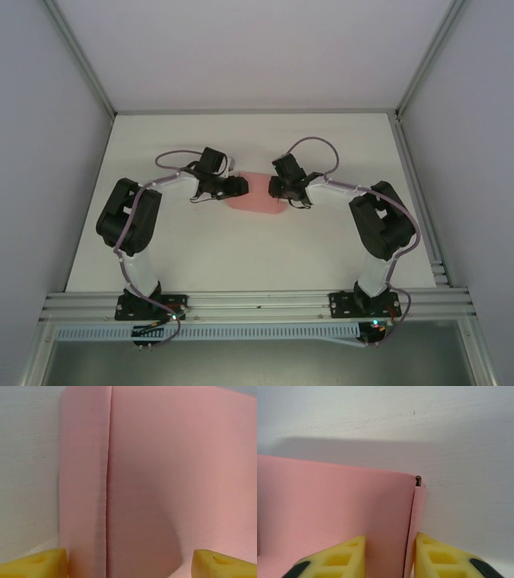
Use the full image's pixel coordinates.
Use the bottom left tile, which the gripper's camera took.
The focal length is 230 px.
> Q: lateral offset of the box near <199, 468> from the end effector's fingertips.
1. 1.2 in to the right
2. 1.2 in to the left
1
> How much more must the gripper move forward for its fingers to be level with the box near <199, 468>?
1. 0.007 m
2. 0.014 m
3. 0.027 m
3
